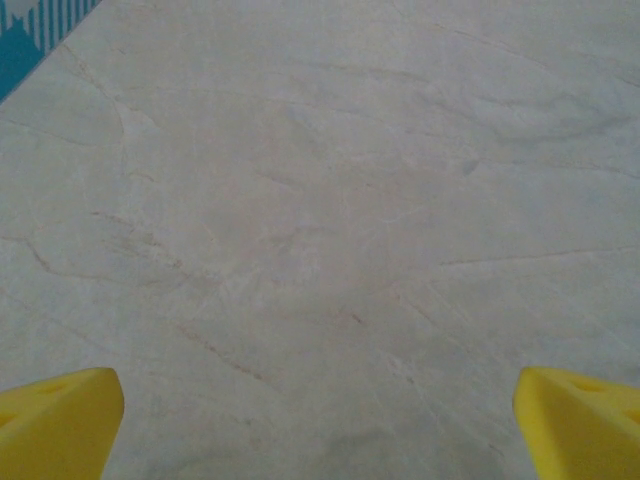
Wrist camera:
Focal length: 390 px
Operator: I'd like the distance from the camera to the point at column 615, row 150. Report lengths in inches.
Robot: The camera is 7in from the point at column 615, row 150.
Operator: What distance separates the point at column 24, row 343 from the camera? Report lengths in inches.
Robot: I'd say 6in.
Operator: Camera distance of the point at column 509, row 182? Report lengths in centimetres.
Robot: Maybe 17cm.
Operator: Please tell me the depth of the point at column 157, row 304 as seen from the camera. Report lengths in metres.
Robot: Somewhere near 0.15m.
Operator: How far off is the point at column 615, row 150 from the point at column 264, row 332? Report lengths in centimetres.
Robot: I'd say 18cm.
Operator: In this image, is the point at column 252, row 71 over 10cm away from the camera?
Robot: yes
